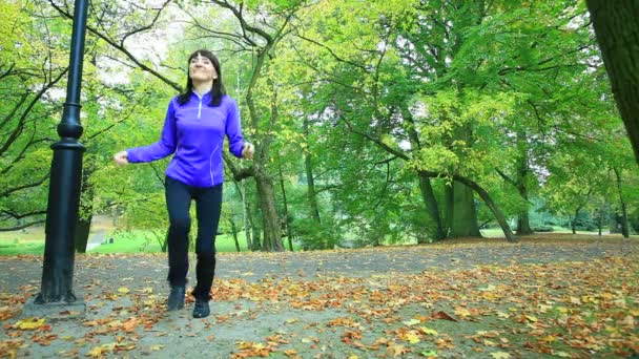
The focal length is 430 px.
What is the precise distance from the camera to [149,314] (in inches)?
138

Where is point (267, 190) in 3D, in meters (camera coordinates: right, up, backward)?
(-1.42, -0.30, -11.89)

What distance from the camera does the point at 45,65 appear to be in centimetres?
1076

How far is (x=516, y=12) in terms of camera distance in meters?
10.4

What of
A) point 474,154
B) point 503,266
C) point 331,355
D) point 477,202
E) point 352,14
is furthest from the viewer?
point 477,202

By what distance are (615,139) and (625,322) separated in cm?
1419

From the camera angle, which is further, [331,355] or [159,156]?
[159,156]

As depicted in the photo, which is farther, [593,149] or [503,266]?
[593,149]

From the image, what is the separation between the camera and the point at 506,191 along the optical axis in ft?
63.1

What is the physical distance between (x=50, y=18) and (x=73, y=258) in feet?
31.5

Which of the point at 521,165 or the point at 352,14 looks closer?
the point at 352,14

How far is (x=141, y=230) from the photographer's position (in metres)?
20.7

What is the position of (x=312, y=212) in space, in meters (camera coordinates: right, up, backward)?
(-0.36, -1.74, -22.80)

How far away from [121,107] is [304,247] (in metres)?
10.5

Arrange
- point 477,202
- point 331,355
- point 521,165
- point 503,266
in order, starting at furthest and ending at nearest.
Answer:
point 477,202 → point 521,165 → point 503,266 → point 331,355

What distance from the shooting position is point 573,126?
14.8 meters

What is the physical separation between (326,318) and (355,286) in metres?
1.54

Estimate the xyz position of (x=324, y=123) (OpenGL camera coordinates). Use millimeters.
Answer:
(187, 2221, -17172)

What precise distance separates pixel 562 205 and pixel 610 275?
2003cm

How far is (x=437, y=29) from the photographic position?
14.5m

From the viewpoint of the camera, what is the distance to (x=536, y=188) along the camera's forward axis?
2005cm

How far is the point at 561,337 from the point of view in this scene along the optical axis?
10.3 ft

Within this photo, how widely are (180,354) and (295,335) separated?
80 centimetres
